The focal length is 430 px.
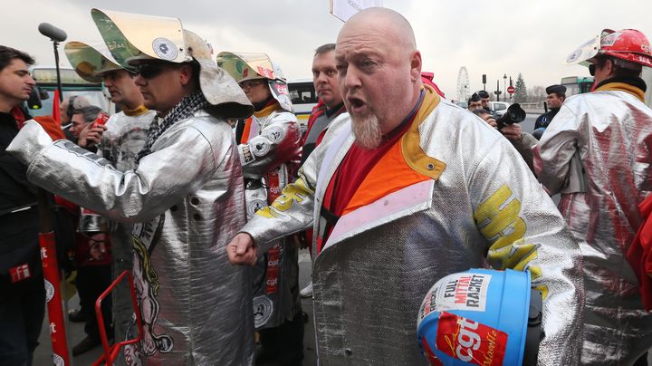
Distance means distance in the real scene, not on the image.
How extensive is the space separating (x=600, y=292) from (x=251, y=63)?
118 inches

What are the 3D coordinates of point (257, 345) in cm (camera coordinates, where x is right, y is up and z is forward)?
(-59, -141, 373)

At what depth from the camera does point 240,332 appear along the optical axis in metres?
2.12

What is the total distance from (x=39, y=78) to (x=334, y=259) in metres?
13.2

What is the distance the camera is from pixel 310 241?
3262mm

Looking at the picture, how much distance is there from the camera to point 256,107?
3717mm

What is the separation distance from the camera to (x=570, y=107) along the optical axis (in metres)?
2.53

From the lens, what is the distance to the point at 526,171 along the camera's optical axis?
1.27 m

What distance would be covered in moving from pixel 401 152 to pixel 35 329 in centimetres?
247

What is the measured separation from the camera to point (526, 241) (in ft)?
3.89

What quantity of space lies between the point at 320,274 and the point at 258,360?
231 cm

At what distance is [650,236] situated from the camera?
1.80 m

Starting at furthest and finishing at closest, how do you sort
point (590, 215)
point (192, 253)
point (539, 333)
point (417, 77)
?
point (590, 215)
point (192, 253)
point (417, 77)
point (539, 333)

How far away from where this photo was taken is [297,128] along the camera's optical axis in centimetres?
346

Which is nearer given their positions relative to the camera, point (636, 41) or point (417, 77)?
point (417, 77)

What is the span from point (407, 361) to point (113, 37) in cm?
185

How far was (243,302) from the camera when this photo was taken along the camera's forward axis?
6.98 feet

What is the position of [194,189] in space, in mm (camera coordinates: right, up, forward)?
(-558, -29, 1816)

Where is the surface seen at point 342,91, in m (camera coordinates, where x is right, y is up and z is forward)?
(0.06, 0.33, 1.54)

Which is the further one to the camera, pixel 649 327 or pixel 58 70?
pixel 58 70

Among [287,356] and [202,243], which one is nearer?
[202,243]

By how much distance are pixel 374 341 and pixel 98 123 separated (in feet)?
8.24

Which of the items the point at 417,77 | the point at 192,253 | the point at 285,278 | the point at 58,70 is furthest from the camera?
the point at 285,278
